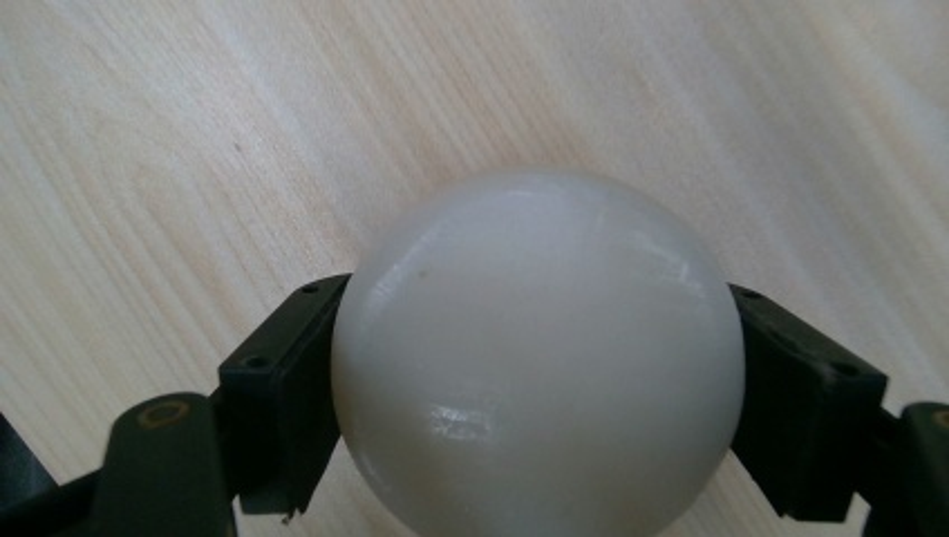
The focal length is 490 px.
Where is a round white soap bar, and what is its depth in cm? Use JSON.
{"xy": [538, 359], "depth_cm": 7.1}
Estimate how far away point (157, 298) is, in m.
0.122
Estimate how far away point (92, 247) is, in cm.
12.1
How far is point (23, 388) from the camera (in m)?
0.127
